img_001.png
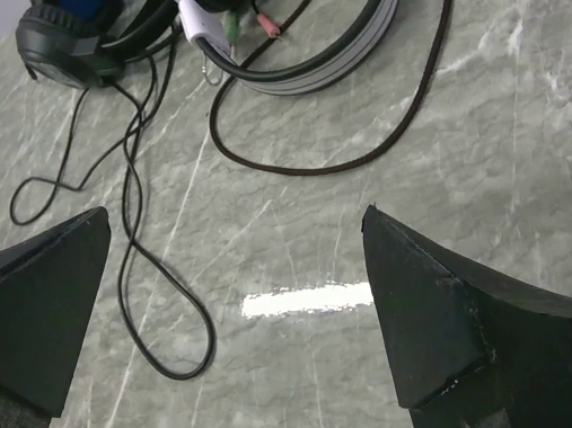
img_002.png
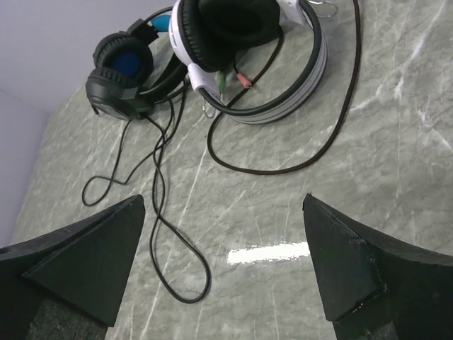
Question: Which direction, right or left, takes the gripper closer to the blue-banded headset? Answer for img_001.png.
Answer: left

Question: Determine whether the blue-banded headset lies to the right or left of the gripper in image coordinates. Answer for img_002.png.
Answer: left

